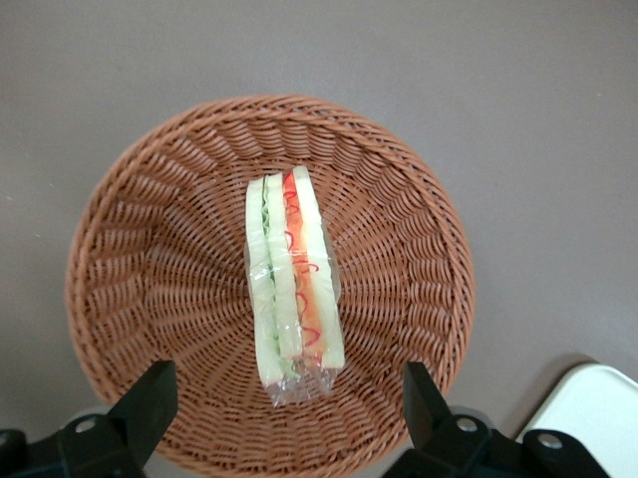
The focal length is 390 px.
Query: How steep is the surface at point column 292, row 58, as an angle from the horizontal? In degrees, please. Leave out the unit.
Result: 0
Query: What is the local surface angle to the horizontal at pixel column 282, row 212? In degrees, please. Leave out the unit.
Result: 48
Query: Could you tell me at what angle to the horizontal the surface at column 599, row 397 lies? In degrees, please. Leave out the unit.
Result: 2
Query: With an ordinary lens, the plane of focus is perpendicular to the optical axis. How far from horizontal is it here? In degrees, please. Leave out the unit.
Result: 7
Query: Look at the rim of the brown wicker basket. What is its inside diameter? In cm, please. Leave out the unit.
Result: 27
